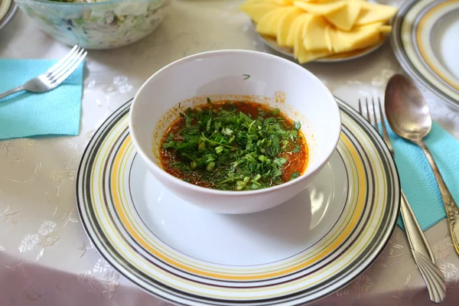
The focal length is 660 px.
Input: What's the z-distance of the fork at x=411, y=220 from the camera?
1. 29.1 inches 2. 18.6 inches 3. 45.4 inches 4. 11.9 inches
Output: 2.
